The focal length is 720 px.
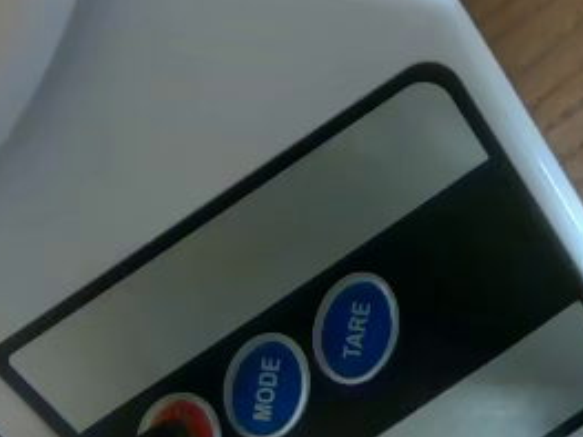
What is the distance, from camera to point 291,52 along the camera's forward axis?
8.9 centimetres

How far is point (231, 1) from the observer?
0.088 m

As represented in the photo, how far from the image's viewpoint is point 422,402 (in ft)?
0.318

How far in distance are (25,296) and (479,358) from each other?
0.190 ft

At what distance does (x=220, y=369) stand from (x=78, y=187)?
28 millimetres

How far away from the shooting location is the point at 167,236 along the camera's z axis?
0.093 m

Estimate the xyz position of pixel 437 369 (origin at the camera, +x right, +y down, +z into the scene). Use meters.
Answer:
(0.020, 0.020, 0.096)

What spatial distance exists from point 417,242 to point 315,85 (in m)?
0.024

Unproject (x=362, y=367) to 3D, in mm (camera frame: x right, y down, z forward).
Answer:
(10, 20, 96)

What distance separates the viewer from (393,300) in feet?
0.307

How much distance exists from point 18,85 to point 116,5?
14 millimetres

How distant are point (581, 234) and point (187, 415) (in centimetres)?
5.7

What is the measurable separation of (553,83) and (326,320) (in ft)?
0.166

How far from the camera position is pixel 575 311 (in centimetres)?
9.3

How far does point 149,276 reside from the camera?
0.094 meters

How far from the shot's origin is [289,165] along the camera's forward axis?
9.1cm

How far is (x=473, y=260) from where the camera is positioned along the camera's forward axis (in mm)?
92

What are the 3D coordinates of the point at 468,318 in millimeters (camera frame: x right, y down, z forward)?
(24, 13, 94)
